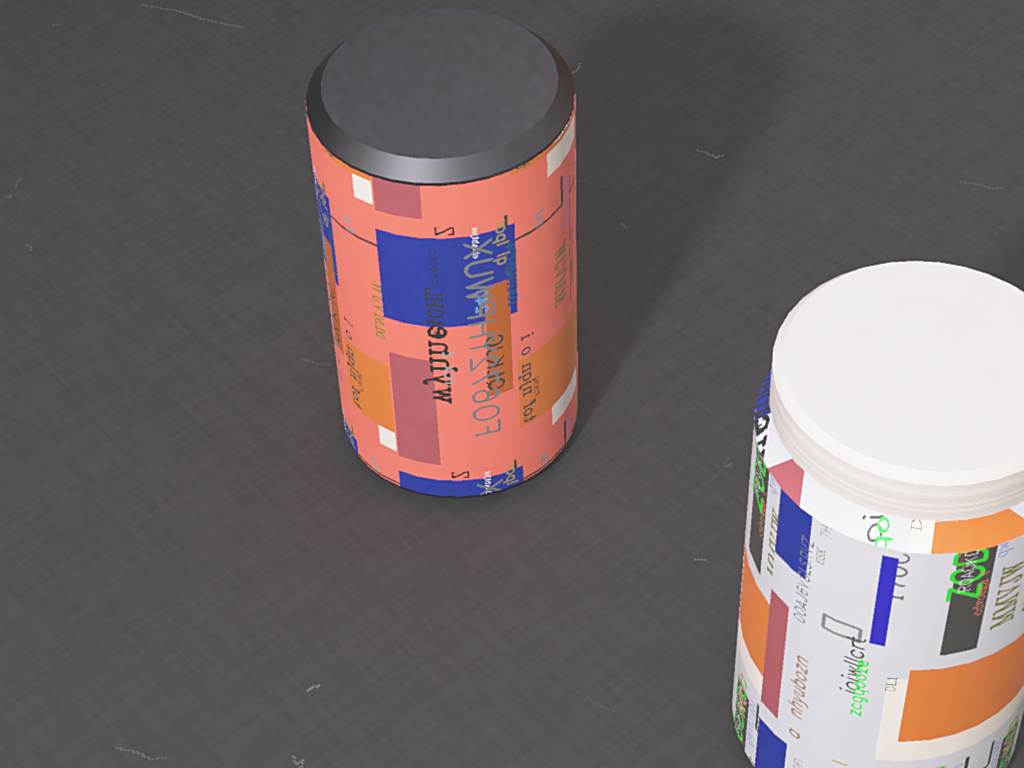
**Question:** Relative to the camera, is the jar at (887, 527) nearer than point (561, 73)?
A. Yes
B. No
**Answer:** A. Yes

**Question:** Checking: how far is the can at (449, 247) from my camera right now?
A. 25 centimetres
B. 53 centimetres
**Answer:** B. 53 centimetres

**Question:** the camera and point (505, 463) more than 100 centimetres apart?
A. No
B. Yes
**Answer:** A. No

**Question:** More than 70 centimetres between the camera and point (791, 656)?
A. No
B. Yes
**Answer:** A. No

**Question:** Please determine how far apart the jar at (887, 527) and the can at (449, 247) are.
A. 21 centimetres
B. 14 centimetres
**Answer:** B. 14 centimetres

